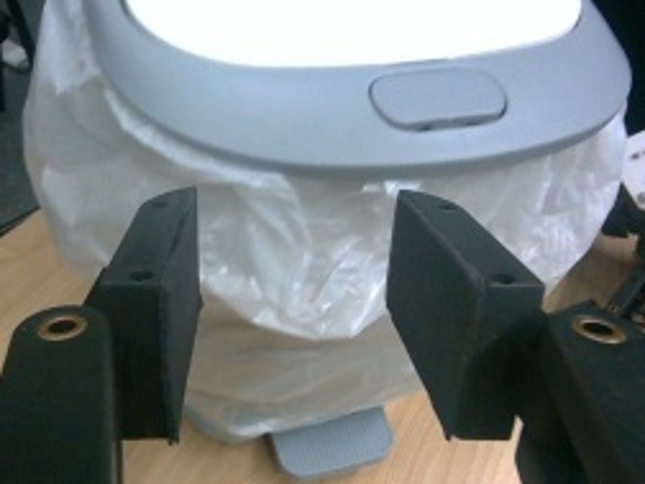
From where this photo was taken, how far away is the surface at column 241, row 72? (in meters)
0.157 m
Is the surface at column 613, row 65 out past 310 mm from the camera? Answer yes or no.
No
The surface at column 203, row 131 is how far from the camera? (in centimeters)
14.8 cm
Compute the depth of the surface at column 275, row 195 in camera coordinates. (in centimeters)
14.9 cm
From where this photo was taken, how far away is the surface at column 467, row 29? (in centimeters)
18.7 cm
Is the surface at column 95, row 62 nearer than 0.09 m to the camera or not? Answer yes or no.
No
